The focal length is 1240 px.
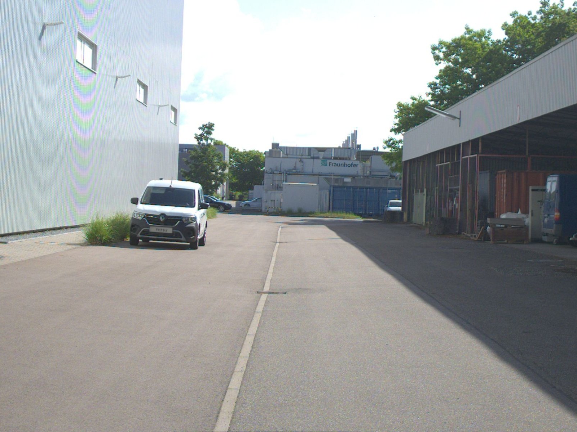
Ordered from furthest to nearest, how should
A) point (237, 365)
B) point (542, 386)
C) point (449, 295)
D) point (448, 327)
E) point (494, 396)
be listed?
point (449, 295), point (448, 327), point (237, 365), point (542, 386), point (494, 396)

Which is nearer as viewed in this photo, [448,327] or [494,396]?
[494,396]

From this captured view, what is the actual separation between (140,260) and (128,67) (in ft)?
83.1

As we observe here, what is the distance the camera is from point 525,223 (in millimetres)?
41573

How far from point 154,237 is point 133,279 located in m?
11.5

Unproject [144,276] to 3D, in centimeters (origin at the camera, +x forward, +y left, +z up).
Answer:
(2172, 254, -106)

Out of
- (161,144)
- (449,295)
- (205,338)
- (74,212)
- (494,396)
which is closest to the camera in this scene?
(494,396)

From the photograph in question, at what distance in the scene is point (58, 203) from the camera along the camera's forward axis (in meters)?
36.7

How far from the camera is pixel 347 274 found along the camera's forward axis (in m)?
24.6

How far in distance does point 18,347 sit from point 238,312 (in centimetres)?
535

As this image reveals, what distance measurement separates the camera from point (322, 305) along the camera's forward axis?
58.4 ft

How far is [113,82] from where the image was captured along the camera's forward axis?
46062 millimetres

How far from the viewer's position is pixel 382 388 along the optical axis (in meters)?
9.98

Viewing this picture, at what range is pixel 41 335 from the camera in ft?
40.9

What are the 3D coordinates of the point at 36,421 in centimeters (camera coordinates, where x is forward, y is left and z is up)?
(795, 162, -132)

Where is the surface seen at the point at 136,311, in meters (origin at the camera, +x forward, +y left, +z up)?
(15.53, 1.91, -1.19)

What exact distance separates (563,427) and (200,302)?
9.52m

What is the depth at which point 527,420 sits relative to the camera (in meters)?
8.61

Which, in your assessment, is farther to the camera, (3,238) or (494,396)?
(3,238)

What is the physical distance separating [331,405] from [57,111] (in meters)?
28.1

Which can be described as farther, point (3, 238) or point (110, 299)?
point (3, 238)

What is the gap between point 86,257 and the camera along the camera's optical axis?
26026 millimetres

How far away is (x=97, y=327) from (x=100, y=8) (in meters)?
30.7
